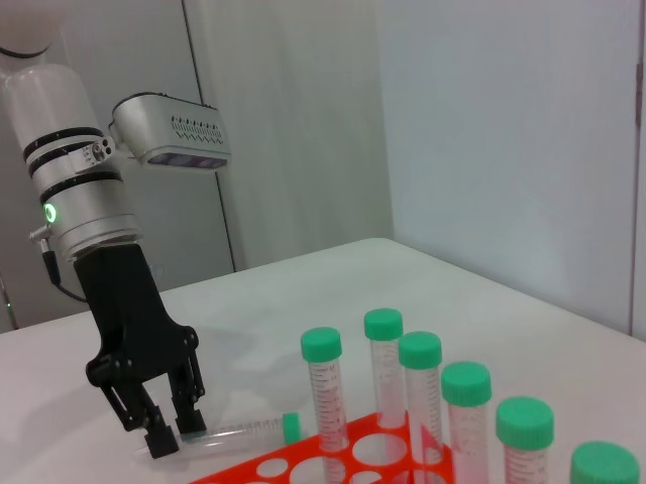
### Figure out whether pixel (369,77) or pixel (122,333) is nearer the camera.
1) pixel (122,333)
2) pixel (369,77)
1) pixel (122,333)

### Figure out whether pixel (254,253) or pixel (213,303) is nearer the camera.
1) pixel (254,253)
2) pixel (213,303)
2) pixel (213,303)

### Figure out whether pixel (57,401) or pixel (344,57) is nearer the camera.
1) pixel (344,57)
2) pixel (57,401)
2) pixel (57,401)

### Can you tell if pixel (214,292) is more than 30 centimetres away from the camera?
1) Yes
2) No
1) Yes

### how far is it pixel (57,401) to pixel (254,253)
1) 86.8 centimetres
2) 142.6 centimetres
2) 142.6 centimetres

